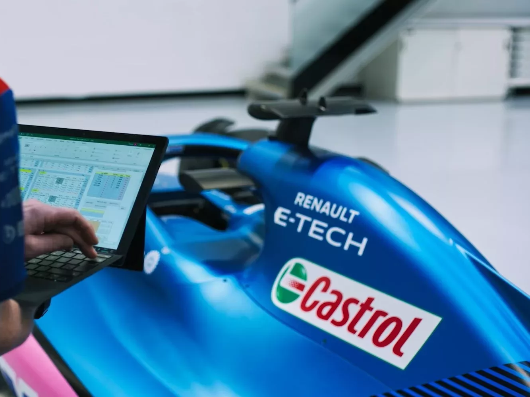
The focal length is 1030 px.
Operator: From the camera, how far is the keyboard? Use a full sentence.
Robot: The estimated depth of the keyboard from the camera is 1.86 m.
